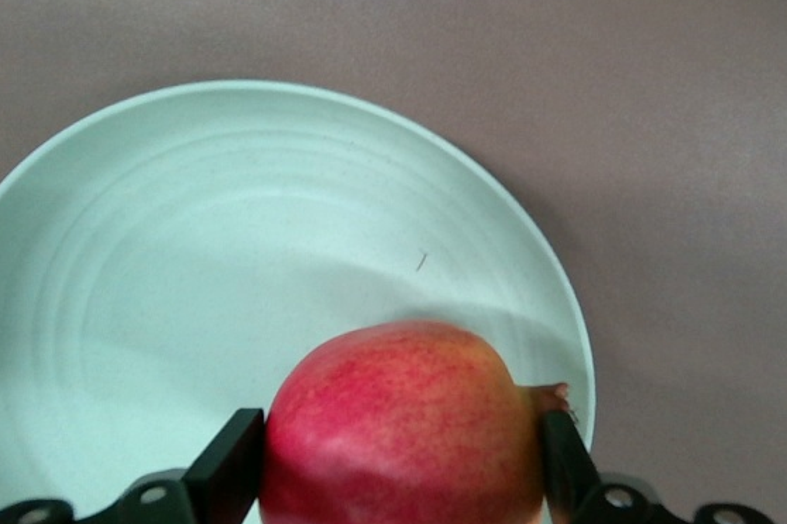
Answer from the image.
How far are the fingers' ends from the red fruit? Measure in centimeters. 4.7 cm
